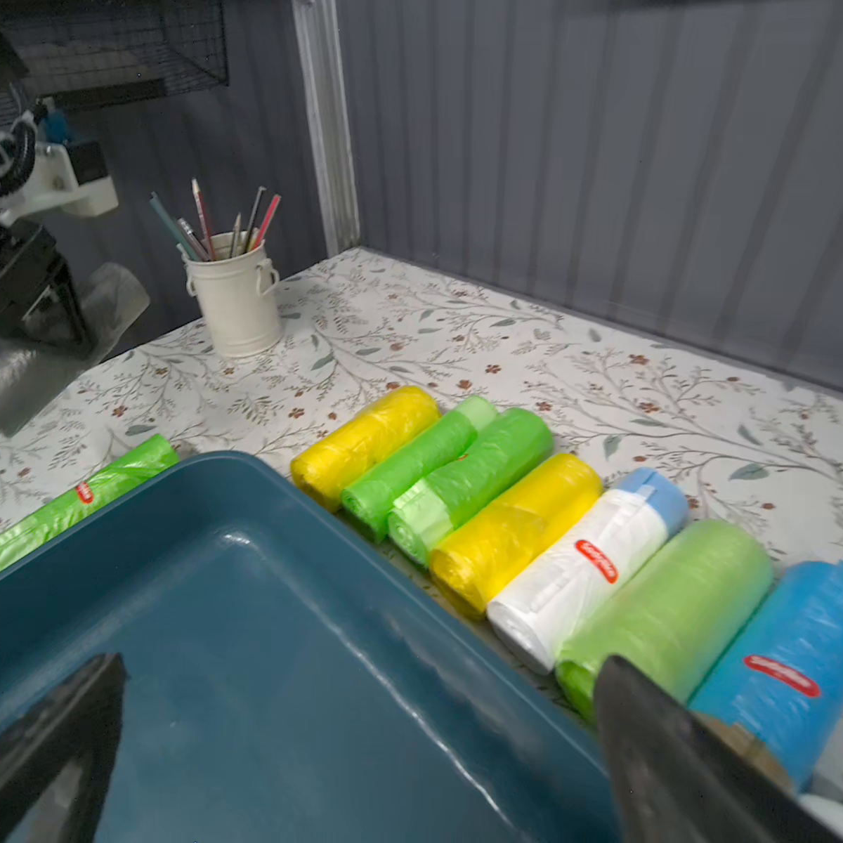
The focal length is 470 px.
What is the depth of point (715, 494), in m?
0.36
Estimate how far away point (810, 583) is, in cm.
25.5
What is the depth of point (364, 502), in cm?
33.8
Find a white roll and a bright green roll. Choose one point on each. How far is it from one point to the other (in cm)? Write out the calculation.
White roll: pixel (573, 577), depth ≈ 27.1 cm
Bright green roll: pixel (671, 619), depth ≈ 24.3 cm
Offset in the image plane ≈ 4.0 cm
Depth offset = 27.1 − 24.3 = 2.8 cm
Straight-line distance = √(offset in the image plane² + depth offset²) = √(4.0² + 2.8²) = 4.9 cm
